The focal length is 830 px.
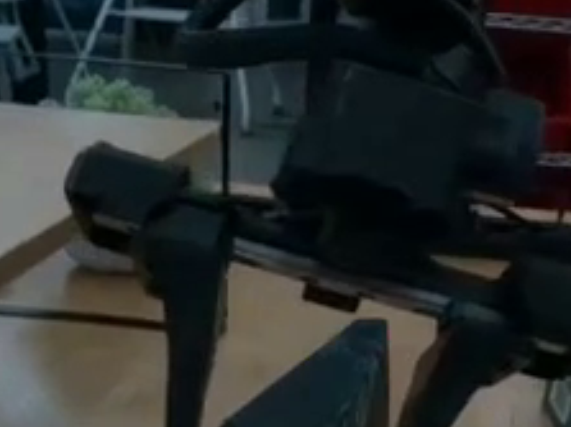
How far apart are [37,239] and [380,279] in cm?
14.1

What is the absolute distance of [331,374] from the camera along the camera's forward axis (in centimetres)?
8.7

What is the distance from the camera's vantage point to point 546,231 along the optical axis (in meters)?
0.776

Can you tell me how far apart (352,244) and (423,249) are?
0.024m

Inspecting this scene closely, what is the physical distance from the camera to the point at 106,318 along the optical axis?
0.635 m

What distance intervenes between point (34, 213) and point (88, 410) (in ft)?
0.606

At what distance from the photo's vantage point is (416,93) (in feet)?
0.764

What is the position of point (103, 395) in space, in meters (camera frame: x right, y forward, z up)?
(-0.106, 0.526, -0.110)

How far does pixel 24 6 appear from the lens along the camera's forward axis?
380.2 centimetres

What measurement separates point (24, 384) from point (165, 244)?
0.310 m

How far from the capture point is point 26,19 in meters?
3.812

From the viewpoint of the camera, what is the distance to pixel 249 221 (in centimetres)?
28.4

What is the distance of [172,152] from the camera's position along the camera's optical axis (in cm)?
49.5

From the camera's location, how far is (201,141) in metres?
0.537

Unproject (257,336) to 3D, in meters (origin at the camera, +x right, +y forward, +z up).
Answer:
(-0.018, 0.607, -0.088)

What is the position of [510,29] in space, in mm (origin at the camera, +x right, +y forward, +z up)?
(563, 2014, 463)
